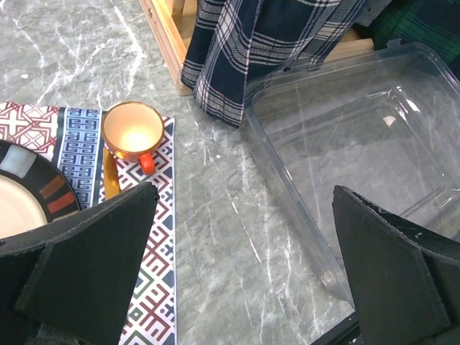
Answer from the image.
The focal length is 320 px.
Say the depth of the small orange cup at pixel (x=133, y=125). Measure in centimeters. 34.7 centimeters.
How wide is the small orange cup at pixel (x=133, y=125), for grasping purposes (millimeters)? 62 millimeters, roughly.
